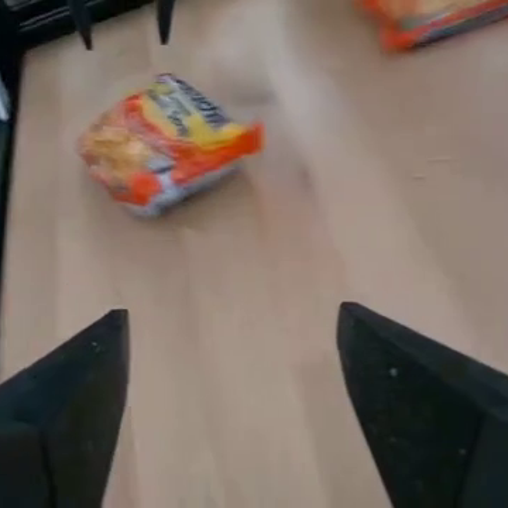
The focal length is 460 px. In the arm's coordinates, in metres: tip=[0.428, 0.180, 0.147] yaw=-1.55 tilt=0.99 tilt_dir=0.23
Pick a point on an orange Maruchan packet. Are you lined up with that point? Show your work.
Orange Maruchan packet: at (161, 147)
Where the gripper would land, going straight down: (299, 454)
Error right in the image ≈ -0.062 m
Error up in the image ≈ 0.186 m
Image right, in the arm's axes = (cos(yaw), sin(yaw)) = (cos(-1.55), sin(-1.55)) = (0.021, -1.000)
Image up, in the arm's axes = (-sin(yaw), cos(yaw)) = (1.000, 0.021)
Move = error right * image right + error up * image up = -0.062 * (0.021, -1.000) + 0.186 * (1.000, 0.021) = (0.185, 0.066) m
New position = tip + move = (0.428, 0.180) + (0.185, 0.066) = (0.613, 0.246) m
Length of the move = sqrt(0.185^2 + 0.066^2) = 0.196 m
Lined up (within 0.02 m)? 0.196 >= 0.02, so no
